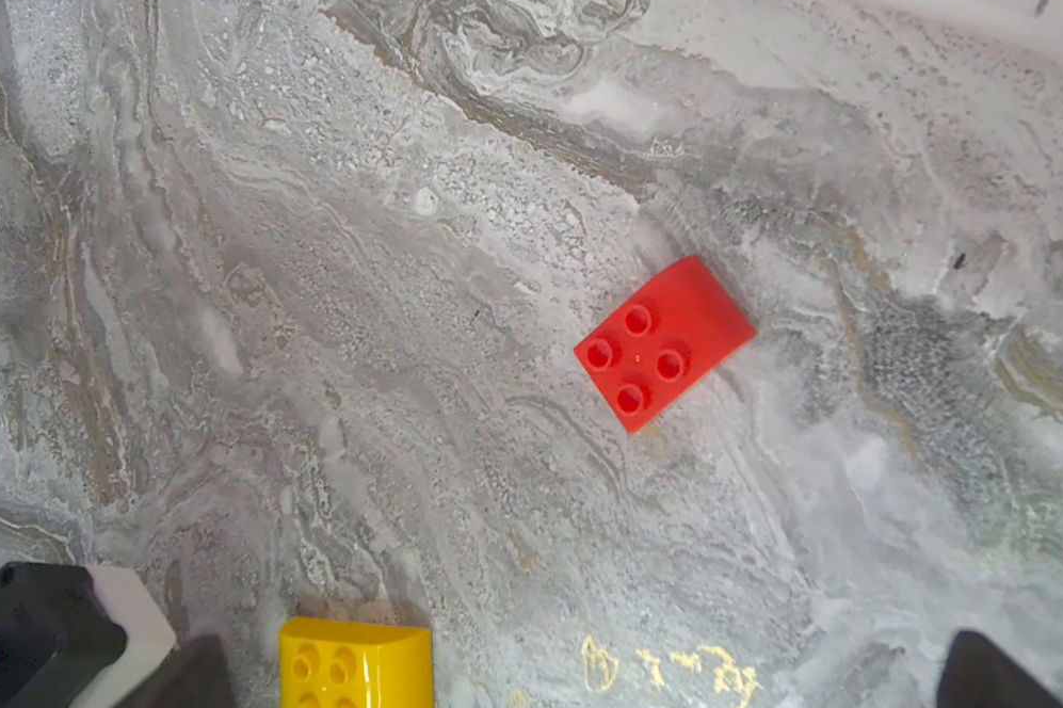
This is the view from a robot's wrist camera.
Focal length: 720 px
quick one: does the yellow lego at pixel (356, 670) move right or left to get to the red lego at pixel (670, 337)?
right

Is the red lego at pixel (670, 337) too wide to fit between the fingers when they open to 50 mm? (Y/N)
N

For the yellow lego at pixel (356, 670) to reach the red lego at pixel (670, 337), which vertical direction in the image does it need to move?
up

